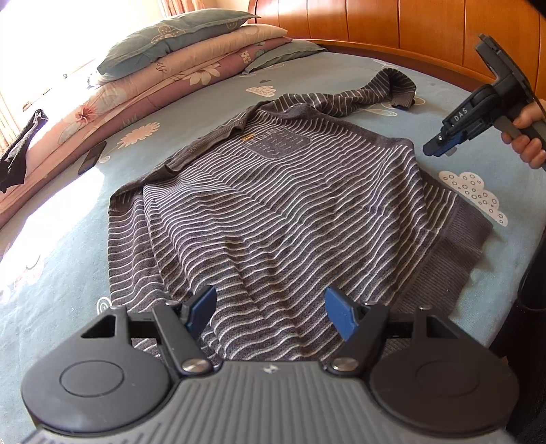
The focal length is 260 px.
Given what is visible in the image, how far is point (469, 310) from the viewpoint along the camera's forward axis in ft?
0.616

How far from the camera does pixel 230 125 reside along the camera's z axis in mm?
489

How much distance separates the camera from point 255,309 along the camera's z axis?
21.5 cm

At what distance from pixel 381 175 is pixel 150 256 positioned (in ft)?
1.091

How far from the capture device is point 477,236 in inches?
9.27

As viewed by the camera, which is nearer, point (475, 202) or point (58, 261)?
point (475, 202)

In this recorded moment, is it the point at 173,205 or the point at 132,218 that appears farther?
the point at 132,218

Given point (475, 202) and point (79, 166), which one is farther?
point (79, 166)

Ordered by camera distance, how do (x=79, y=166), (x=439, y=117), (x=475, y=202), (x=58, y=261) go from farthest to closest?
(x=79, y=166) > (x=439, y=117) > (x=58, y=261) > (x=475, y=202)

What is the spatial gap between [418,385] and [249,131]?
50.0cm

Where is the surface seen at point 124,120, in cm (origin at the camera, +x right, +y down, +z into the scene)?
(-53.2, -40.2, 75.7)

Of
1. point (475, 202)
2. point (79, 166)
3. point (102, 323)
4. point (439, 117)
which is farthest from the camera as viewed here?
point (79, 166)

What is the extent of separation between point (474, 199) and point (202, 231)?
37.3 centimetres

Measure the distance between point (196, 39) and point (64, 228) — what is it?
820 millimetres

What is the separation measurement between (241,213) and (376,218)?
17.3 cm

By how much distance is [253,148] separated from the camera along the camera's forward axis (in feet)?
1.440

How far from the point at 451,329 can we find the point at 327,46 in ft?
4.079

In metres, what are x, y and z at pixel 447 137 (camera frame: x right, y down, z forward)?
(0.224, -0.118, 0.248)

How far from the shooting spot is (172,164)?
1.462 feet

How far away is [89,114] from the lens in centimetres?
65.9

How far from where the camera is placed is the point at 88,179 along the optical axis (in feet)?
1.798

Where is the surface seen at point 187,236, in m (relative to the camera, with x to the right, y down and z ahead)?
(-0.091, 0.006, 0.270)

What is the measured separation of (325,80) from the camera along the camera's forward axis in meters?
0.647
